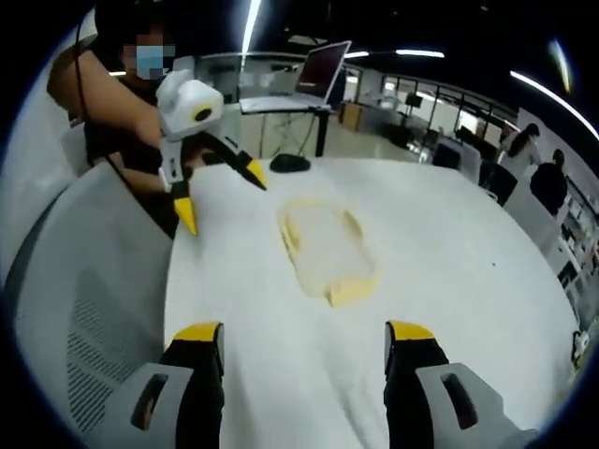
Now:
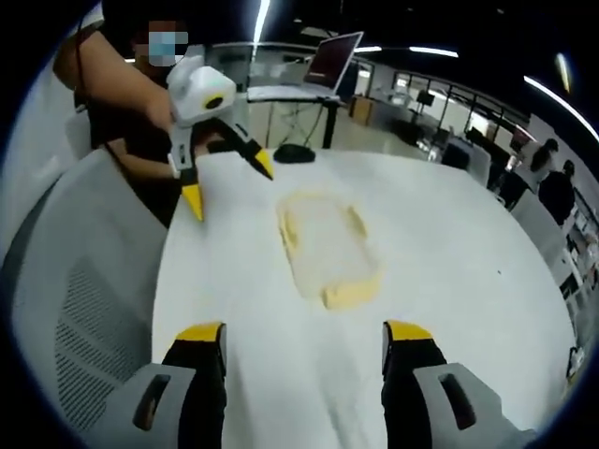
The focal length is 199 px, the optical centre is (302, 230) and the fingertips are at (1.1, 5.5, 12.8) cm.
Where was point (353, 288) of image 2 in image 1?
[354, 287]
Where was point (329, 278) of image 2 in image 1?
[331, 278]
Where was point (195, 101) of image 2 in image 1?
[183, 114]
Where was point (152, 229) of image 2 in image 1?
[157, 240]
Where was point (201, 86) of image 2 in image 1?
[189, 99]
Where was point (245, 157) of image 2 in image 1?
[236, 169]
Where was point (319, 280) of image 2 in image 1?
[322, 280]
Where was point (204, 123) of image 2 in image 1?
[193, 137]
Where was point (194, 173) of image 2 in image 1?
[185, 186]
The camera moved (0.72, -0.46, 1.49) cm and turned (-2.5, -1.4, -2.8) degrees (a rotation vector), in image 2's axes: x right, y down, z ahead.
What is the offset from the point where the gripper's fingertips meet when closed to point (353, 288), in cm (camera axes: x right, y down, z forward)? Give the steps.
Match in image 1: (354, 287)
Lens distortion: small
With the camera's turn undone = (354, 287) rotated by (2.5, 1.4, 2.8) degrees = (356, 281)
Shift in y = 281 − 288 = -7 px, too small to triangulate
Depth ≈ 21.9 cm
Right of the camera ≈ 6.0 cm
Down from the camera ≈ 6.7 cm
Offset = (right, down, depth) − fingertips = (6.0, 6.7, 21.9) − (1.1, 5.5, 12.8) = (4.9, 1.2, 9.1) cm
If I closed now, would that point be between the fingertips? no
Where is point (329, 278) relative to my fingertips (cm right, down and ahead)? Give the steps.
Match in image 1: (331, 278)
Lens distortion: small
With the camera's turn undone = (331, 278) rotated by (2.5, 1.4, 2.8) degrees = (334, 271)
Shift in y = 271 − 278 = -7 px, too small to triangulate
Depth ≈ 22.9 cm
Right of the camera ≈ 3.2 cm
Down from the camera ≈ 5.7 cm
Offset = (right, down, depth) − fingertips = (3.2, 5.7, 22.9) − (1.1, 5.5, 12.8) = (2.1, 0.2, 10.1) cm
If I closed now, would that point be between the fingertips? no
